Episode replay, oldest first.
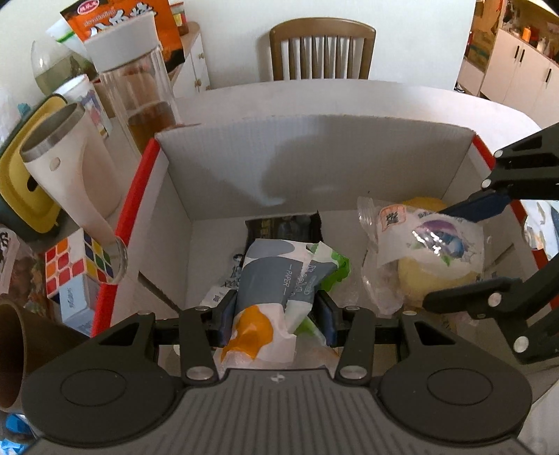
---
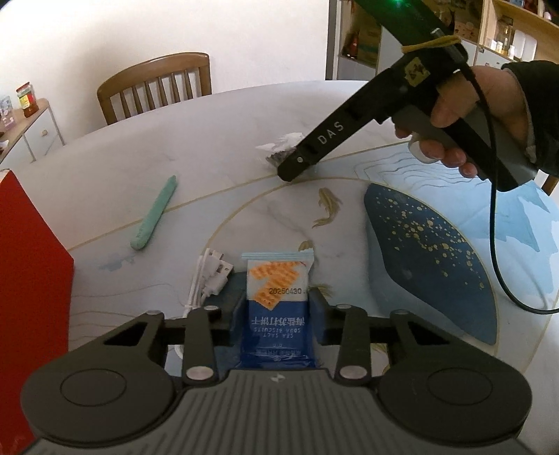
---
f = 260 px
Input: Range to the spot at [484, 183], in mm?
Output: 263
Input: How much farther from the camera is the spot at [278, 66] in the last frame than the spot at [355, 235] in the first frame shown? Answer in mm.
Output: 780
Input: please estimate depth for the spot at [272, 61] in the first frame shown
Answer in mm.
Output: 796
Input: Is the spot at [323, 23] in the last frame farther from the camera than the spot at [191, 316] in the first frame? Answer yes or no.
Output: yes
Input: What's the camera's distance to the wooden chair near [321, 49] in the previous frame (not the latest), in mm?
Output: 848
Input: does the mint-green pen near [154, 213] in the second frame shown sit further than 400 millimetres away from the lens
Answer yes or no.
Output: no
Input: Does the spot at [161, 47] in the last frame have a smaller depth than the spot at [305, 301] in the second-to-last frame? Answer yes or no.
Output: no
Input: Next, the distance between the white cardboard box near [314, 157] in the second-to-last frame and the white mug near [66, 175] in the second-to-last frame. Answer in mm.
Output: 221
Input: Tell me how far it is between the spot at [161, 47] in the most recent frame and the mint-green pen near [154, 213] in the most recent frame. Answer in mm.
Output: 929
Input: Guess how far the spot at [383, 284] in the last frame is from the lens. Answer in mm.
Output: 175
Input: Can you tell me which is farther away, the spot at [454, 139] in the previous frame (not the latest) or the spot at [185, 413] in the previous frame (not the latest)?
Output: spot at [454, 139] in the previous frame (not the latest)
